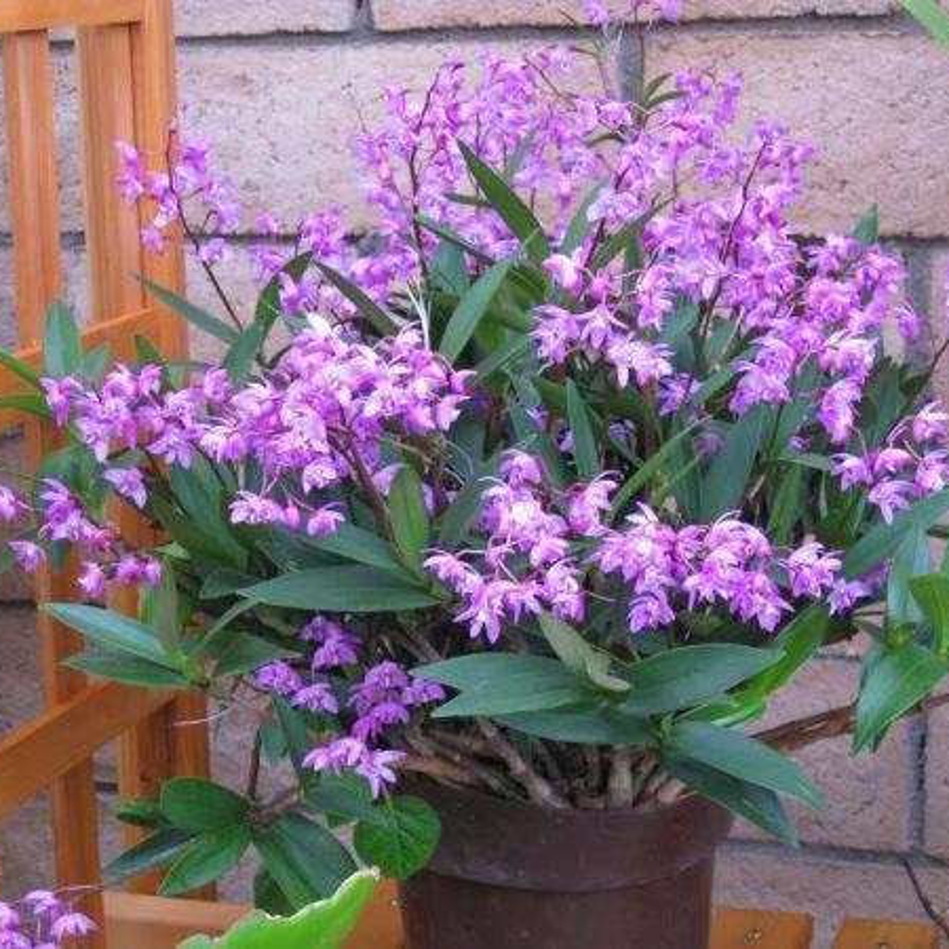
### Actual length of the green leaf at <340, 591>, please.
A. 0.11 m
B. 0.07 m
A.

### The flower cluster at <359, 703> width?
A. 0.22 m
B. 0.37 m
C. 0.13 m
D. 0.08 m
D.

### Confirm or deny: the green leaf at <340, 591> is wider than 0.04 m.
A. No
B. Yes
A.

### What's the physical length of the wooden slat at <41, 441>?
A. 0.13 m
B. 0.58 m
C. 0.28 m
B.

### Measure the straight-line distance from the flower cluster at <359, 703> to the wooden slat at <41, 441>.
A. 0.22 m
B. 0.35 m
B.

